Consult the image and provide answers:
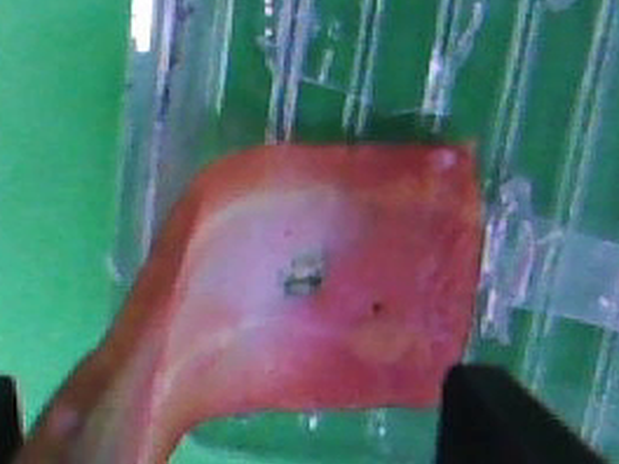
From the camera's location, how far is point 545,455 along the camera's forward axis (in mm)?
100

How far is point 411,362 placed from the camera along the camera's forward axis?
0.596 ft

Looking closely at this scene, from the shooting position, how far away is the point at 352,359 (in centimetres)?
18.1

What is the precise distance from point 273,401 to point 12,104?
61mm

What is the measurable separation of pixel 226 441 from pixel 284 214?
44 millimetres

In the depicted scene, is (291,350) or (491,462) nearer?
(491,462)

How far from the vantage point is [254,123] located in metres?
0.172

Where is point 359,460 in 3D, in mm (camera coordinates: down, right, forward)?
(37, 8, 194)

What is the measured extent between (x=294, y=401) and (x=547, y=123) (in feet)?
0.188

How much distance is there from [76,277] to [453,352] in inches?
2.37

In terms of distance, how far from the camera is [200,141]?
173 millimetres

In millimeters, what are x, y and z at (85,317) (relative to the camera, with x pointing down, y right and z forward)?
(14, -36, 185)

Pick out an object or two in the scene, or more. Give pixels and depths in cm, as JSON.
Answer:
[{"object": "bent reddish-brown bacon strip", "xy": [298, 298], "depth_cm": 17.7}]

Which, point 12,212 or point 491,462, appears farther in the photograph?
point 12,212

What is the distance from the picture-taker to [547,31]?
0.548 feet

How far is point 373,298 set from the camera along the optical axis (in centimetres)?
17.7

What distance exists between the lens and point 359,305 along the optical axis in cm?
17.8
